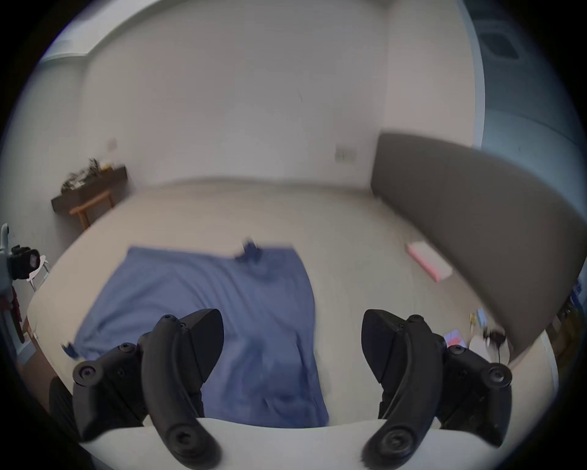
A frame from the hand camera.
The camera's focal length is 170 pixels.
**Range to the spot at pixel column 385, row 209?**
The depth is 100.0 cm.

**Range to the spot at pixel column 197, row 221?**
The depth is 70.7 cm.

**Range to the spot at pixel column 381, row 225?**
The depth is 80.1 cm.

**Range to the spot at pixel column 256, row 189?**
The depth is 108.5 cm.

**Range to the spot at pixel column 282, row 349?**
The depth is 29.9 cm.

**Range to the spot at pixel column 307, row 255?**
The depth is 57.6 cm.

